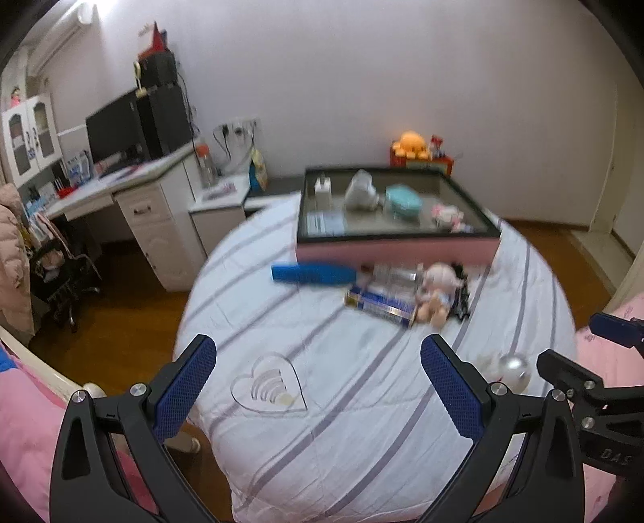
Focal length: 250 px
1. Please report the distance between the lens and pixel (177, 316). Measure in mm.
1174 mm
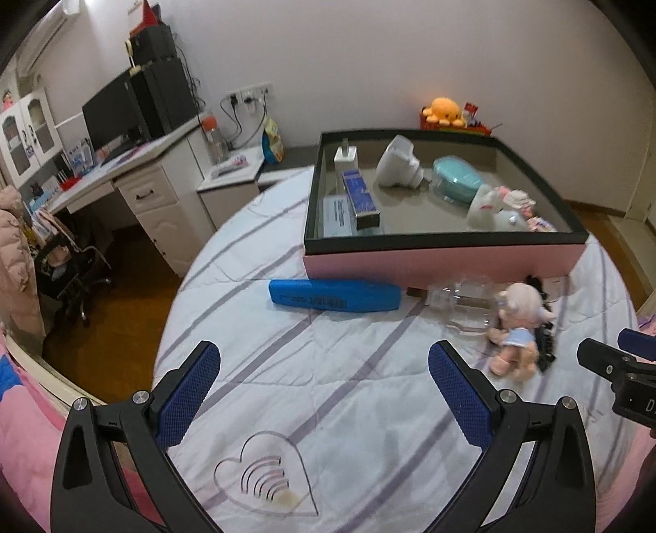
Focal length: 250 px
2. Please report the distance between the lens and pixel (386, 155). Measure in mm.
266 mm
